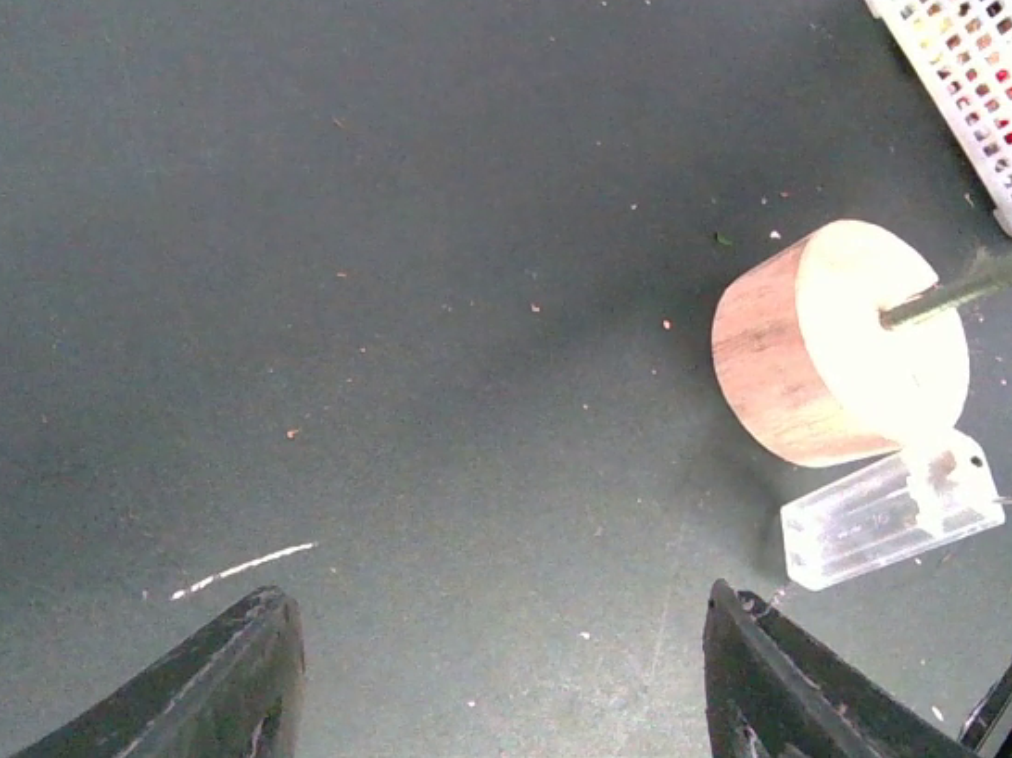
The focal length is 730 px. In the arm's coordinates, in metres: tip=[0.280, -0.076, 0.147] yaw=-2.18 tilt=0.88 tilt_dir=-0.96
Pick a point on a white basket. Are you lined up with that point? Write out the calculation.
White basket: pixel (986, 6)
Where the gripper would land if lowered straight down: (328, 641)
Error right in the image ≈ 0.300 m
Error up in the image ≈ 0.316 m
Image right, in the arm's axes = (cos(yaw), sin(yaw)) = (cos(-2.18), sin(-2.18)) = (-0.572, -0.820)
Image up, in the arm's axes = (-sin(yaw), cos(yaw)) = (0.820, -0.572)
Move = error right · image right + error up · image up = 0.300 · (-0.572, -0.820) + 0.316 · (0.820, -0.572) = (0.088, -0.427) m
Goal = tip + move = (0.280, -0.076) + (0.088, -0.427) = (0.368, -0.503) m
Distance to move = √(0.088² + (-0.427)²) = 0.436 m
Lined up (within 0.02 m)? 0.436 ≥ 0.02, so no
